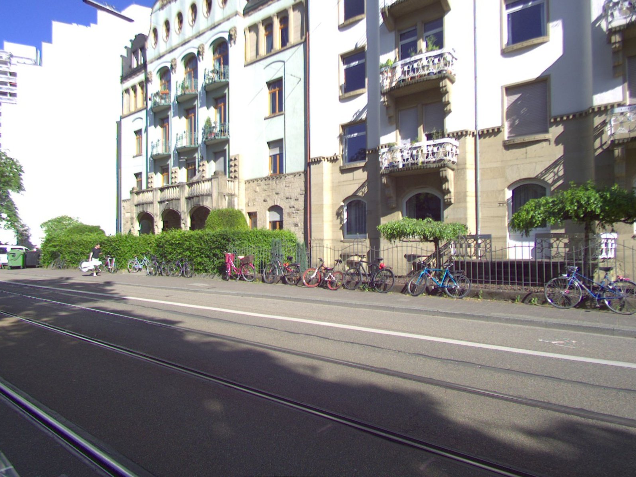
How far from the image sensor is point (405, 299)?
10586 millimetres

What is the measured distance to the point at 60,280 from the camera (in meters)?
19.3

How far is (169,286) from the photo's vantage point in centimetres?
1495

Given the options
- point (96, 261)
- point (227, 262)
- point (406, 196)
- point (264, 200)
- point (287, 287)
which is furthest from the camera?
point (264, 200)

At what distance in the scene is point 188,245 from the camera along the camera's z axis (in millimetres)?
17363

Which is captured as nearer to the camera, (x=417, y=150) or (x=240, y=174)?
(x=417, y=150)

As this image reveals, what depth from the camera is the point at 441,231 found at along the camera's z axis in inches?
503

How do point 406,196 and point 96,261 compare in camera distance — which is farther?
point 96,261

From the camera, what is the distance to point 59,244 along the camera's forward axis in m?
25.7

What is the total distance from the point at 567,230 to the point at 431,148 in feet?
18.1

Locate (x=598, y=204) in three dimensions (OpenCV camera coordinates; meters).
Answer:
(6.56, -0.79, 9.87)

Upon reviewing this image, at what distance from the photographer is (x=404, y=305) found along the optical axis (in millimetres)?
9445

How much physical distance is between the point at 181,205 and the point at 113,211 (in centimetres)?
1749

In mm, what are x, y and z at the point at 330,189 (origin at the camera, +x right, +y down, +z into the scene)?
(576, -2461, 20374)

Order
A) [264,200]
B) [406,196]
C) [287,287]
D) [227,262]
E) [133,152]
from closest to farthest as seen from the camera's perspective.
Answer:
[287,287]
[227,262]
[406,196]
[264,200]
[133,152]

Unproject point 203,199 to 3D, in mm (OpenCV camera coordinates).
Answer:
(-6777, -2226, 22946)

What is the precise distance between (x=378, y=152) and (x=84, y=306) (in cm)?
1385

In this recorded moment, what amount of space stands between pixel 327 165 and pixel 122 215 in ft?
68.5

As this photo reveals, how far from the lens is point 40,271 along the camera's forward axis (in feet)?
83.4

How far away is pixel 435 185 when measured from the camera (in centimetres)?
1691

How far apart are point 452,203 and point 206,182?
540 inches

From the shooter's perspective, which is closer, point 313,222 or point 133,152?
point 313,222

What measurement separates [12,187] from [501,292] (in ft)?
140
